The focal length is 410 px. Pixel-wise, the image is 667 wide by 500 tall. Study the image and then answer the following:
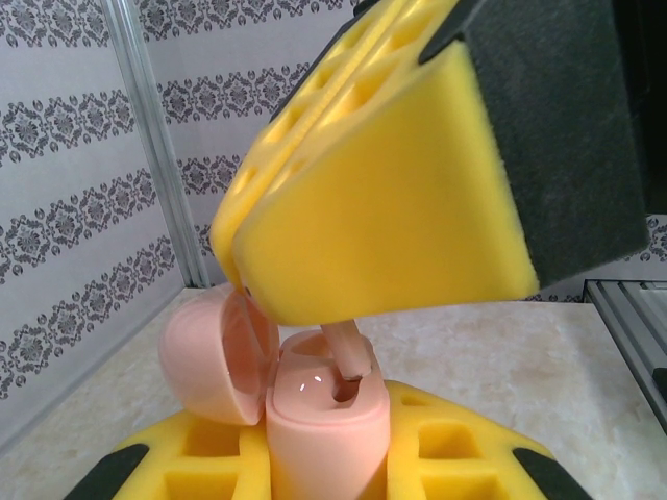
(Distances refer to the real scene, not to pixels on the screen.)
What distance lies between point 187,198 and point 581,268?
2.654 ft

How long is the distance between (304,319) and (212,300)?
1.9 cm

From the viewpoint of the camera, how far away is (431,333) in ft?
1.92

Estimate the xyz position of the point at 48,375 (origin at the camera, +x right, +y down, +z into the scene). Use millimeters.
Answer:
(-389, 171, 567)

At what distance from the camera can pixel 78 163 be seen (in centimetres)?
61.2

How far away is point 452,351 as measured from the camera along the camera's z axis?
1.783 ft

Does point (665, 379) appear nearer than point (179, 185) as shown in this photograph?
Yes

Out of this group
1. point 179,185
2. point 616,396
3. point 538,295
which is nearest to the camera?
point 616,396

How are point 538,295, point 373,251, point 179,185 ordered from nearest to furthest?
point 373,251 < point 538,295 < point 179,185

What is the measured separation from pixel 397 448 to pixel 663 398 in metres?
0.47

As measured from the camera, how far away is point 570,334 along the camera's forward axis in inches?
21.42

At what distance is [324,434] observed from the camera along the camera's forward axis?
0.06 metres

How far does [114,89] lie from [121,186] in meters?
0.16

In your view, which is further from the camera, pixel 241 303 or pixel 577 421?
pixel 577 421

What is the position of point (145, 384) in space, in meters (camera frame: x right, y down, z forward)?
(-0.249, 0.181, 0.559)

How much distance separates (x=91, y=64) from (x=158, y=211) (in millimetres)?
266

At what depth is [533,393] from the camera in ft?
1.52

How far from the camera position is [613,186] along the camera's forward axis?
61mm

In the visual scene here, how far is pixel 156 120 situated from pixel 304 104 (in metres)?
0.74

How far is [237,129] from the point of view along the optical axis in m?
0.71

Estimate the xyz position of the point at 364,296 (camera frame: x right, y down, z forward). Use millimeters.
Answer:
(5, 6, 57)

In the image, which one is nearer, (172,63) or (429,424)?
(429,424)

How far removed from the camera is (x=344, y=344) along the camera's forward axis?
7.1cm
